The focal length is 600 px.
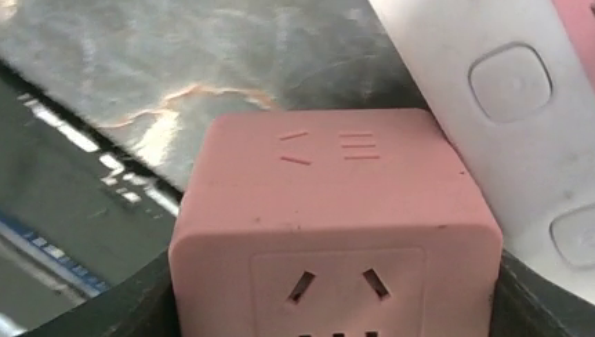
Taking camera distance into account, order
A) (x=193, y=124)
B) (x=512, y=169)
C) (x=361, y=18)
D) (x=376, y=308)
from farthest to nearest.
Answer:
(x=193, y=124) > (x=361, y=18) > (x=512, y=169) > (x=376, y=308)

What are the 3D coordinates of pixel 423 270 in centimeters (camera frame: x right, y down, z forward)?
(2.2, 1.8, 10.4)

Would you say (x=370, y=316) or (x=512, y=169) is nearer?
(x=370, y=316)

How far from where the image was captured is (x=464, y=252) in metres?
0.103

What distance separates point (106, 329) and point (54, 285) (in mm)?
176

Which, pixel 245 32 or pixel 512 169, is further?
pixel 245 32

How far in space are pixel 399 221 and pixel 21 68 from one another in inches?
6.11

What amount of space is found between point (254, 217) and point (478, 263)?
0.132 feet

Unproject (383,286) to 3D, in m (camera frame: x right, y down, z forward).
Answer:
(0.016, 0.021, 0.106)

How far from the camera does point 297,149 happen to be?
0.423 ft

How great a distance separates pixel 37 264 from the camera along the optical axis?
0.247 m

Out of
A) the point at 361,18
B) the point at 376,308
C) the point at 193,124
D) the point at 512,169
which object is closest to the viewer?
the point at 376,308

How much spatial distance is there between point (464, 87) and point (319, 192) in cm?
4.0

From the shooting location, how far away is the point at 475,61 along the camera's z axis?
12.0 cm

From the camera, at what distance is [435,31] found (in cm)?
12.0

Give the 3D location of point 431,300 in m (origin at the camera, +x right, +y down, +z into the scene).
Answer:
(0.024, 0.024, 0.106)

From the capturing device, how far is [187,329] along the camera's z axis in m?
0.108

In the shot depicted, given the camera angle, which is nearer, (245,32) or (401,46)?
(401,46)

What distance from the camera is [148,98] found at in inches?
7.61

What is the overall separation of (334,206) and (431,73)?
0.129ft

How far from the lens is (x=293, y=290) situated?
10.5cm

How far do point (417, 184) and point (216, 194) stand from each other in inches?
1.50

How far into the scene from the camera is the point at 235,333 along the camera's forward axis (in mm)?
108
